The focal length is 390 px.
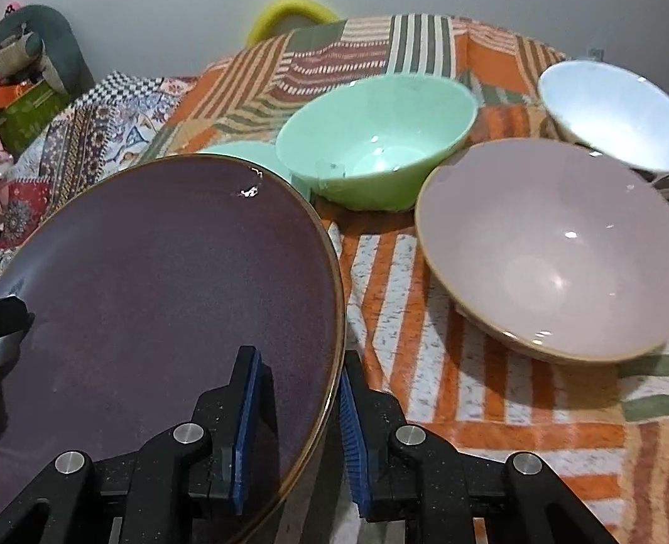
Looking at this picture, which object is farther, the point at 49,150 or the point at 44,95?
the point at 44,95

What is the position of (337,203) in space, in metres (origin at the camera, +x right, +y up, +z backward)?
(0.002, 0.046, -0.258)

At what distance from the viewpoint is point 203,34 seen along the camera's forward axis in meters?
1.234

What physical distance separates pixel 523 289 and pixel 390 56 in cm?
46.8

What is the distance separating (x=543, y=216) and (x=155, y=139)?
59.6 cm

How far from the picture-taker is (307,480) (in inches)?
6.10

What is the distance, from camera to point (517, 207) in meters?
0.211

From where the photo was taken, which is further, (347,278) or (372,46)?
(372,46)

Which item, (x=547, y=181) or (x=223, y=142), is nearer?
(x=547, y=181)

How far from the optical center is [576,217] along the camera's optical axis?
200 millimetres

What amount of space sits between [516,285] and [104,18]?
1.707m

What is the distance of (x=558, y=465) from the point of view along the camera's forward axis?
133 millimetres

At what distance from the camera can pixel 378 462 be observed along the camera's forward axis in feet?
0.237

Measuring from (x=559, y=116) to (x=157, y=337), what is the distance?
282 millimetres

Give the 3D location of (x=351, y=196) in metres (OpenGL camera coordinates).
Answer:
(0.011, 0.045, -0.231)

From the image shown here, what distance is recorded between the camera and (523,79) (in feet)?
1.484

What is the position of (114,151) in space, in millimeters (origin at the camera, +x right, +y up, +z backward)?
(-464, 261, -706)

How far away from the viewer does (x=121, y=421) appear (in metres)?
0.116

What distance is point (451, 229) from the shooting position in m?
0.194

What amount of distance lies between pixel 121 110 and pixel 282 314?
860 millimetres

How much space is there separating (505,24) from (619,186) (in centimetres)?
141.6

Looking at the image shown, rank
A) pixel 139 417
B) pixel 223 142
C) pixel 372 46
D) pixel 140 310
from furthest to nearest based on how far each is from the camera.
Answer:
pixel 372 46
pixel 223 142
pixel 140 310
pixel 139 417

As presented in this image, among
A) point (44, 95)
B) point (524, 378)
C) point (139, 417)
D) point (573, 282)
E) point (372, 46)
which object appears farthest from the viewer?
point (44, 95)
